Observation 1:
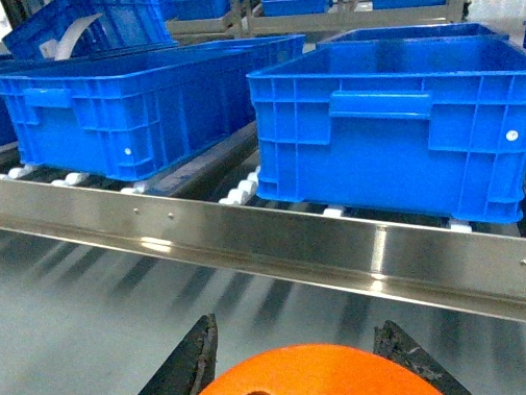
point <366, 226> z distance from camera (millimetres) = 471
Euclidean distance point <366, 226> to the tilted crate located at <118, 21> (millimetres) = 1143
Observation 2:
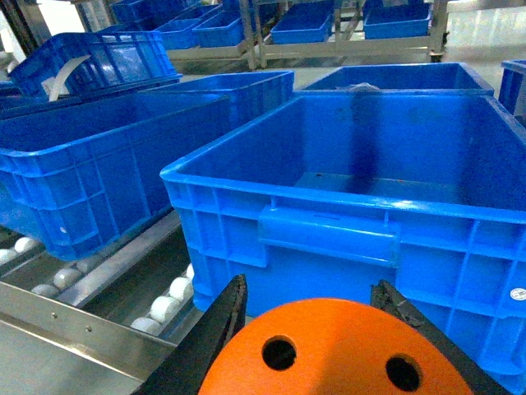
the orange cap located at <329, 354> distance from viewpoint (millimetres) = 59
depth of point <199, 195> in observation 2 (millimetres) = 301
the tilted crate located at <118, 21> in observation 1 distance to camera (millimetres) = 1285
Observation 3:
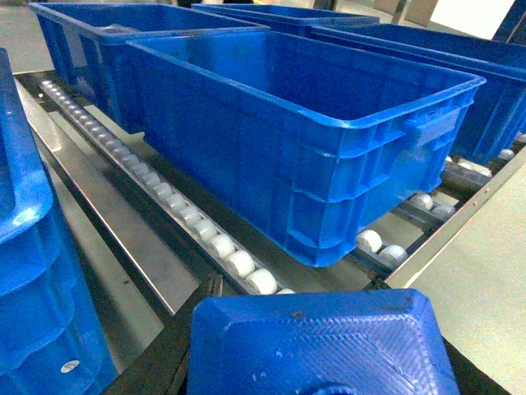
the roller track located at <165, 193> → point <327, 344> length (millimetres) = 458
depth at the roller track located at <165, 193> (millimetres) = 487
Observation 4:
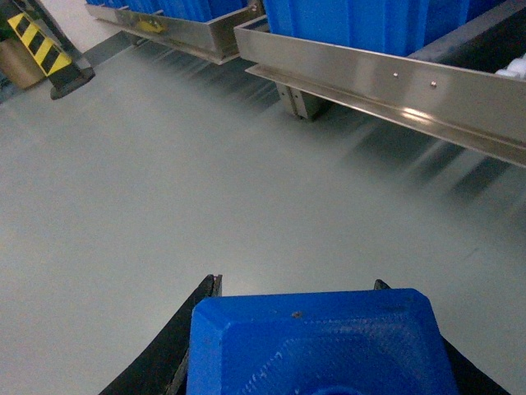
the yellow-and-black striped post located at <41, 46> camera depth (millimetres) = 2347
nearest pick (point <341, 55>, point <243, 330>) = point <243, 330>
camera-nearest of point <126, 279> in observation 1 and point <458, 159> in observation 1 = point <458, 159> in observation 1
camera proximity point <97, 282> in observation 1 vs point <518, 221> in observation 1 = point <518, 221> in observation 1
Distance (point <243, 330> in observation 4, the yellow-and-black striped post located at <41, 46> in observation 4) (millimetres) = 3039
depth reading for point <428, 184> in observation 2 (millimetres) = 621
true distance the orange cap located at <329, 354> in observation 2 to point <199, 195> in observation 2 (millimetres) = 255
